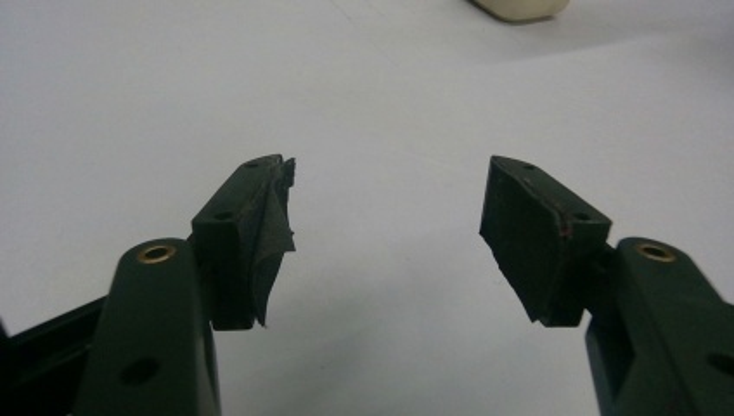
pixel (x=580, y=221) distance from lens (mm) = 76
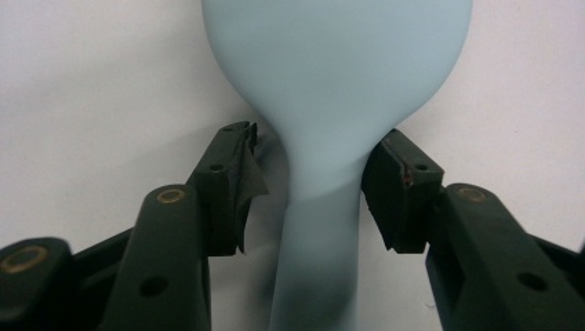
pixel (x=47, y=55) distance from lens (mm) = 106
